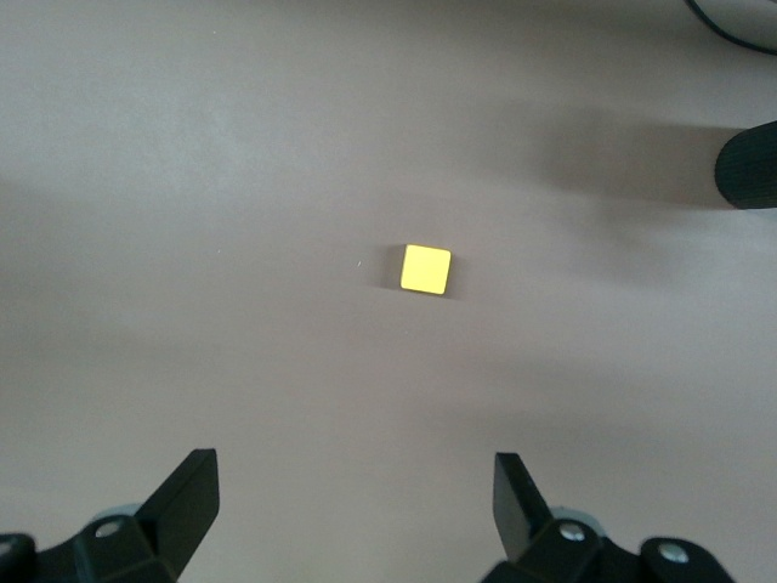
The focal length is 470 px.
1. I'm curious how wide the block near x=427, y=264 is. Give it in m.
0.049 m
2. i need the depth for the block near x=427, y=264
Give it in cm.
53.1 cm
